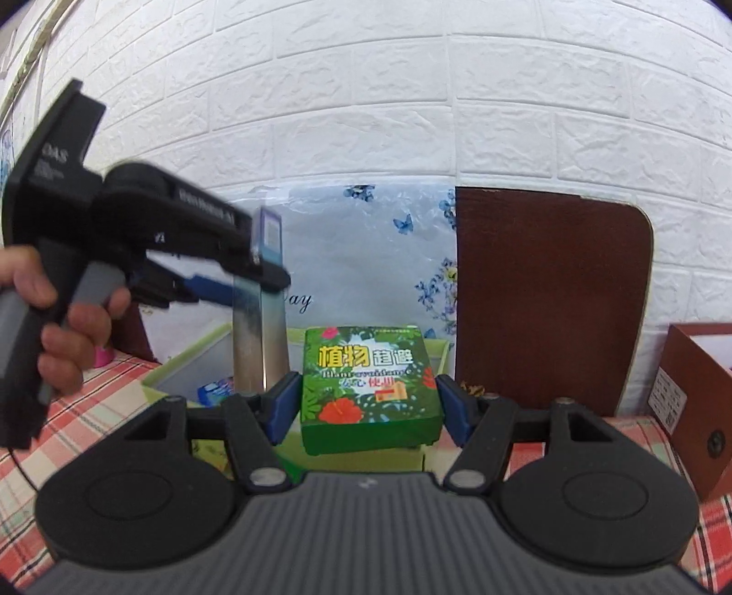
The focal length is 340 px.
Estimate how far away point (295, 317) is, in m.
0.381
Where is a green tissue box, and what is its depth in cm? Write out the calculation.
Position in the image: (369, 391)
Edges: (302, 392), (434, 382)
Size in pixels = √((434 - 302)² + (392 - 382)²) = 132 px
Actual size ≈ 5.0 cm
Distance = focal length · actual size / size in pixels = 340 · 5.0 / 132 = 12.9 cm
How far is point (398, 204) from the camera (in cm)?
31.2
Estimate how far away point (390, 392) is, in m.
0.123
